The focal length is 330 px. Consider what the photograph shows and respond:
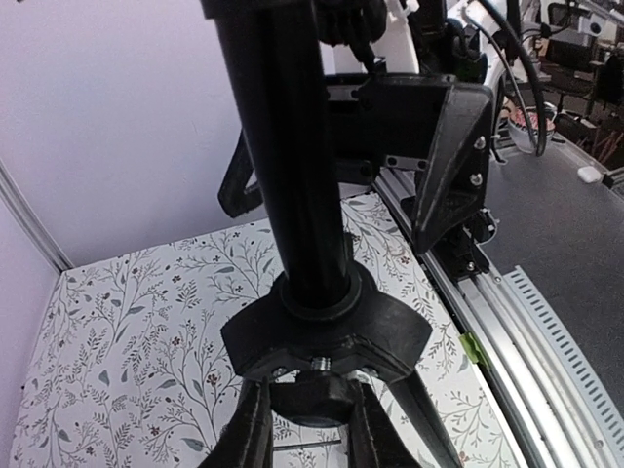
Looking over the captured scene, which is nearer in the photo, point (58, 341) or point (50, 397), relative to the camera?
point (50, 397)

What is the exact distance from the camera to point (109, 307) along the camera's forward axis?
506mm

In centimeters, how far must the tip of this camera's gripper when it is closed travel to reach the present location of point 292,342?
1.9

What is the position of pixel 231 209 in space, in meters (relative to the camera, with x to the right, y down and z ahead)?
(-0.039, -0.010, 0.166)

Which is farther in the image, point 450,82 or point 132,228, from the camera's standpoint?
point 132,228

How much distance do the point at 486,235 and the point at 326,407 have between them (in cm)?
50.7

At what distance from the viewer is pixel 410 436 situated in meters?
0.304

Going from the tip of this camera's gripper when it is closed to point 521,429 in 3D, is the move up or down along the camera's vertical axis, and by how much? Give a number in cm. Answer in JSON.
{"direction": "down", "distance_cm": 17.9}

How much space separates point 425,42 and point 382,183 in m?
0.450

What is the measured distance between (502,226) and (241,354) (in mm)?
542

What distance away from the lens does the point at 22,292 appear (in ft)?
1.585

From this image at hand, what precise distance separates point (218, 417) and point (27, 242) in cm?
56.1

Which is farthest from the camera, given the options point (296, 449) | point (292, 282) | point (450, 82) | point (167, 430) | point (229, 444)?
point (167, 430)

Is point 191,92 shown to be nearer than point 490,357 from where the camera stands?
No

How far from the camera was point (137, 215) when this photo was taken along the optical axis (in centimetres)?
61.5

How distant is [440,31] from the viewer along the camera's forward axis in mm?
194

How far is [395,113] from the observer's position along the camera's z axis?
166 mm

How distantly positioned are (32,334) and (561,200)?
1.074 m

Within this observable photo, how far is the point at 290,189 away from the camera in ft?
0.257

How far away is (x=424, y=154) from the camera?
6.93 inches

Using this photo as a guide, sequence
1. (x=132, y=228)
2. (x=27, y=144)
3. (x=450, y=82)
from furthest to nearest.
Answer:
1. (x=132, y=228)
2. (x=27, y=144)
3. (x=450, y=82)

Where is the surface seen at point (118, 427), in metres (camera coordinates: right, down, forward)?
(-0.257, 0.267, 0.343)

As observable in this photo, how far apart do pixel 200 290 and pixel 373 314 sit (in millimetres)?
460

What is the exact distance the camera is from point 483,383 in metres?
0.337

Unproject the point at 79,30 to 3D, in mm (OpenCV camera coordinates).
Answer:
(-363, -314, 374)

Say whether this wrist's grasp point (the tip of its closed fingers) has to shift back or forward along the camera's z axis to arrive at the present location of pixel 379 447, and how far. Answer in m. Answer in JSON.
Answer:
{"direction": "back", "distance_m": 0.033}

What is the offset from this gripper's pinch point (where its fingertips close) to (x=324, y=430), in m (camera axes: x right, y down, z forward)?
(0.017, 0.173, 0.231)
